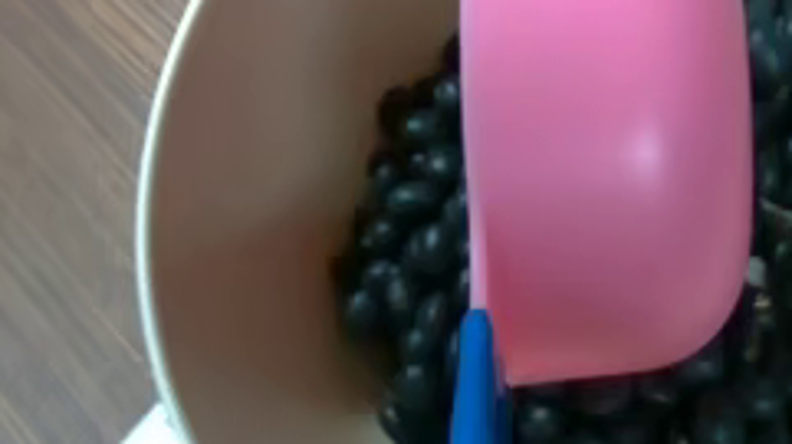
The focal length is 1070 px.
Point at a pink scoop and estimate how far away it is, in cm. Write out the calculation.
Location: (603, 14)
Opposite edges: (464, 128), (749, 114)
Span in the image = √((749 − 464)² + (128 − 114)²) = 285 px
Physical span ≈ 3.5 cm
Distance from the camera = focal length × physical span / span in the image = 1070 × 3.5 / 285 = 13.1 cm
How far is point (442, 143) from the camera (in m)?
0.197
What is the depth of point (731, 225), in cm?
13.1
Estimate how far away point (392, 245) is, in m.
0.194
